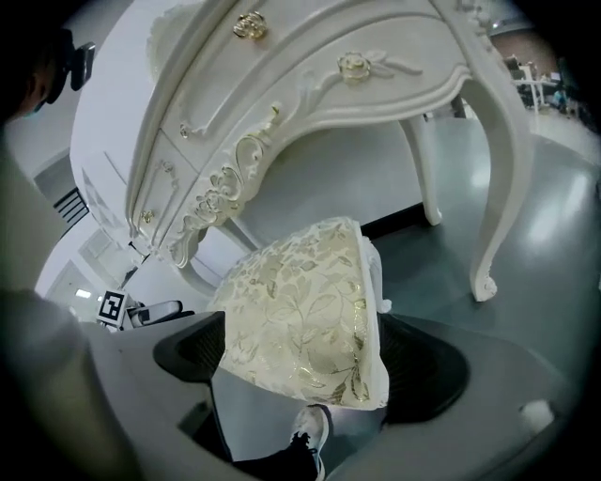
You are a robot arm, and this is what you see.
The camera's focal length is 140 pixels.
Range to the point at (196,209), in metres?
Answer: About 0.223 m.
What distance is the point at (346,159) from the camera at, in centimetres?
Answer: Roughly 46.7 cm.
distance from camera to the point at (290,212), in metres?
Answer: Approximately 0.677 m.
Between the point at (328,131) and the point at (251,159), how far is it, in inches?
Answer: Around 13.8 in.
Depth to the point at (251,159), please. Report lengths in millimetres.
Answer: It's roughly 155 mm from the lens.
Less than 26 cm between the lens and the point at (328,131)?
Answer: No.
